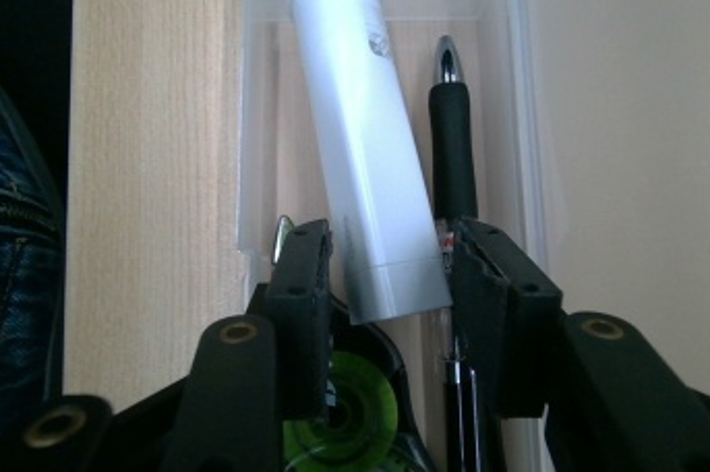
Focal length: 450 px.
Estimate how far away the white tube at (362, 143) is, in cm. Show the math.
Actual size ≈ 2.3 cm
Edge pixels: (321, 153), (410, 133)
Apparent size = √((410 − 321)² + (153 − 133)²) = 91 px
Distance from the camera = focal length × actual size ÷ apparent size = 450 × 2.3 ÷ 91 = 11.4 cm
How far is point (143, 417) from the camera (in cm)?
6.1
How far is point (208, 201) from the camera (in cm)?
13.1
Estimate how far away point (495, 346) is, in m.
0.075
